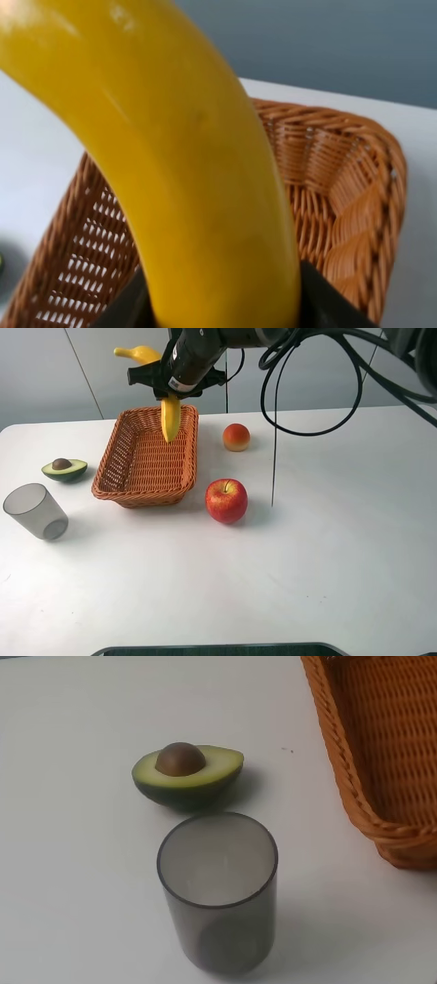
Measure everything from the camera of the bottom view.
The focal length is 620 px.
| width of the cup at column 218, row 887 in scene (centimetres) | 5.4 |
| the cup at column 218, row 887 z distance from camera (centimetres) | 29.1 |
